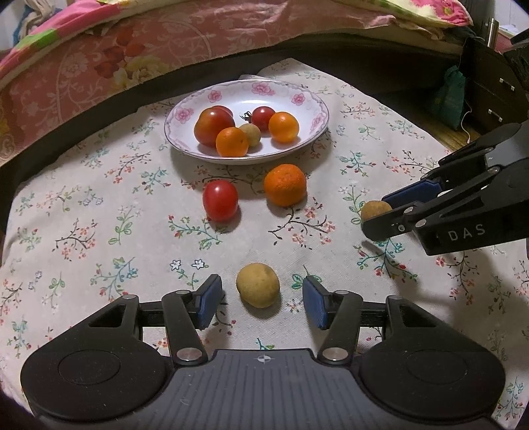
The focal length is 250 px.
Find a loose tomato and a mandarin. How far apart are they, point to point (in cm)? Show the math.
Loose tomato: at (221, 200), depth ≈ 19.1 cm
Mandarin: at (284, 185), depth ≈ 19.8 cm
Offset in the image plane ≈ 5.2 cm
Depth offset = 19.8 - 19.1 = 0.7 cm
Distance = √(offset in the image plane² + depth offset²) = √(5.2² + 0.7²) = 5.2 cm
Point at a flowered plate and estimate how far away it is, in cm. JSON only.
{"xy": [311, 99], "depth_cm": 27.5}
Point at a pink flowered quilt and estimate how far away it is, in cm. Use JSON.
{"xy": [165, 43], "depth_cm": 27.5}
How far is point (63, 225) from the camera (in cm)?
20.2
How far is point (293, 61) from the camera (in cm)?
39.5
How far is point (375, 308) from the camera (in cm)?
9.4
